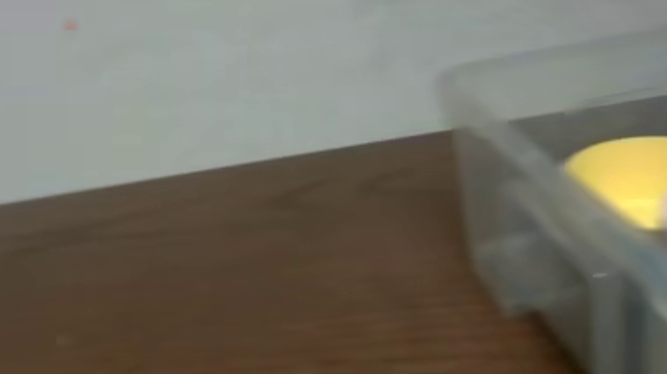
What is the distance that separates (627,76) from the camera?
1.251 feet

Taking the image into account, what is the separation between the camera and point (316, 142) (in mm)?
617

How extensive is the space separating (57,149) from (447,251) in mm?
425

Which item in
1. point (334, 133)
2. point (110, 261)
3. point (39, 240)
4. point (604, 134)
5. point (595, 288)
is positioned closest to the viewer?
point (595, 288)

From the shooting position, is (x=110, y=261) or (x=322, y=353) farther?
(x=110, y=261)

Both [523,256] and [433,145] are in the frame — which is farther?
[433,145]

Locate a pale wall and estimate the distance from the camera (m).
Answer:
(216, 23), 0.557 m

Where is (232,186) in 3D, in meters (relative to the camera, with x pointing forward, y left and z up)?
(0.584, 0.102, 0.000)

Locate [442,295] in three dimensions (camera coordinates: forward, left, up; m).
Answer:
(0.382, -0.073, -0.073)

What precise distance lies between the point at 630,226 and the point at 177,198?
0.46 meters

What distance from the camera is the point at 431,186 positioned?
0.52m

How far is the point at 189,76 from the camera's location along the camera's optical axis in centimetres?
57.9

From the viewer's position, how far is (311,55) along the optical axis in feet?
1.89

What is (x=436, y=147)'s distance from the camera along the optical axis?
0.59 m

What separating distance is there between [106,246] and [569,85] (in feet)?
1.32

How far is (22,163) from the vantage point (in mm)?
613

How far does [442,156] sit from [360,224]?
0.14m

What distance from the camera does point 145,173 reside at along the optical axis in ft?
2.05
